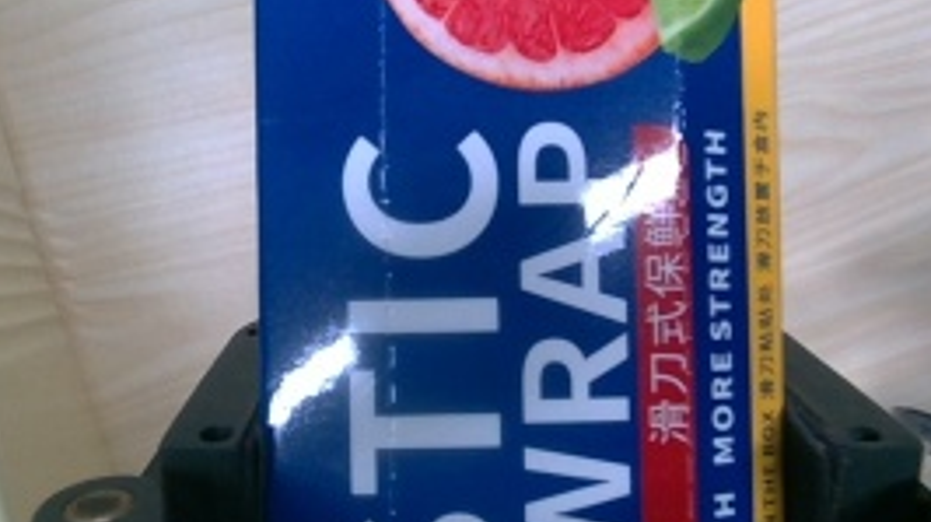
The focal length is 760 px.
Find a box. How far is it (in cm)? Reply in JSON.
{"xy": [516, 120], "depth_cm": 7.8}
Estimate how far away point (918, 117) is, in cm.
36.7
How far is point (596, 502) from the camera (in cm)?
7.8
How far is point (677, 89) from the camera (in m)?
0.079
